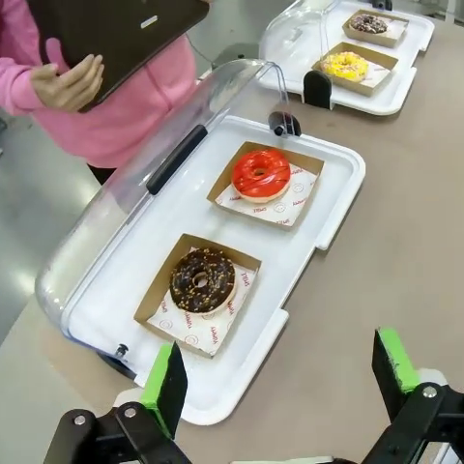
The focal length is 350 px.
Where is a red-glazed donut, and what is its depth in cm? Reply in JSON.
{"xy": [261, 174], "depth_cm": 52.7}
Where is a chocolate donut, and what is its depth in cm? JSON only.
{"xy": [203, 279], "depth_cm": 46.3}
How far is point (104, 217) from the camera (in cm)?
34.0
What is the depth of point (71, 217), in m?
1.817
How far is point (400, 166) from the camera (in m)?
0.541
